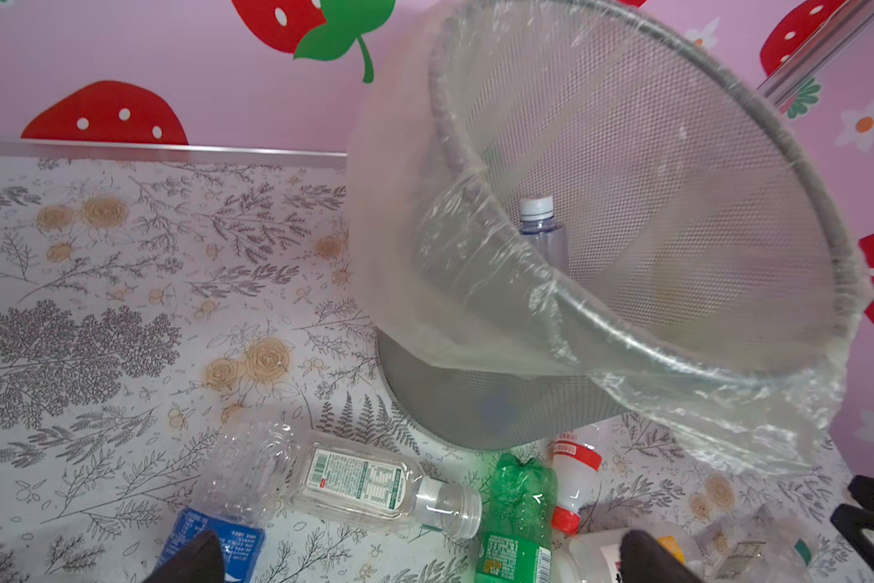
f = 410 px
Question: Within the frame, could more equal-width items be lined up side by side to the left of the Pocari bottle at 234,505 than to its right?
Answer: no

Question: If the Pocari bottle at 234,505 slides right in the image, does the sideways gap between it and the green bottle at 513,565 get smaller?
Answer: yes

